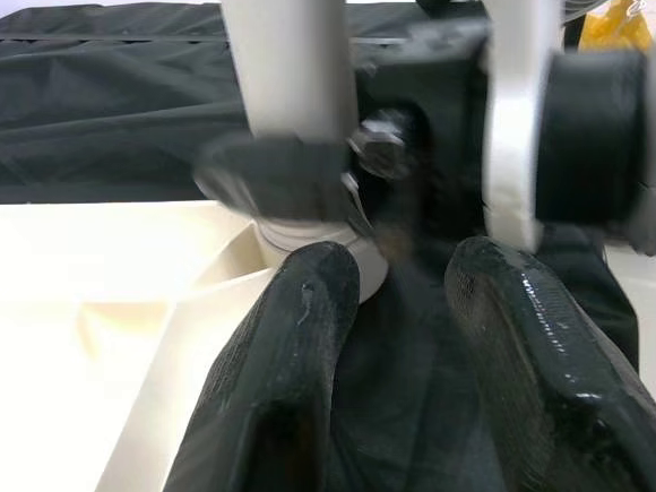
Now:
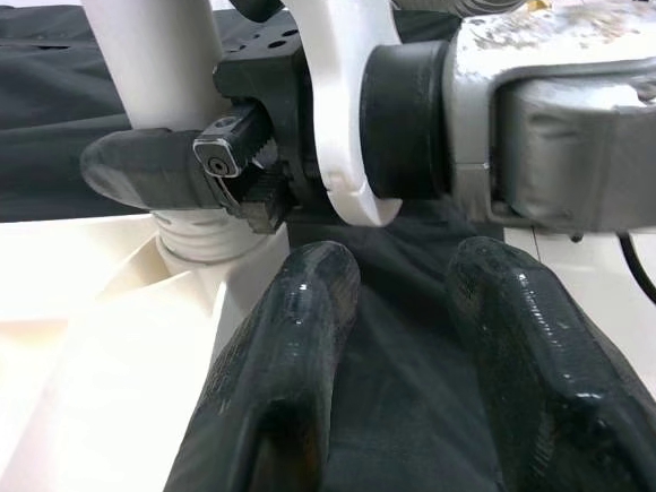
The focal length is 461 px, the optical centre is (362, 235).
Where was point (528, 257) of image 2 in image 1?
on the gripper
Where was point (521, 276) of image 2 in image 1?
on the gripper
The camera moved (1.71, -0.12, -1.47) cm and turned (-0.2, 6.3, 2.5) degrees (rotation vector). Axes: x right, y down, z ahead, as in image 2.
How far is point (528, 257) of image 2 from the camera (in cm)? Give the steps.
Same point in image 1: it moves with the camera, so can't triangulate
Depth by eye ≈ 7.9 cm
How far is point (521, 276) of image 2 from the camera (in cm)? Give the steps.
Same point in image 1: it moves with the camera, so can't triangulate
Depth by eye ≈ 7.1 cm
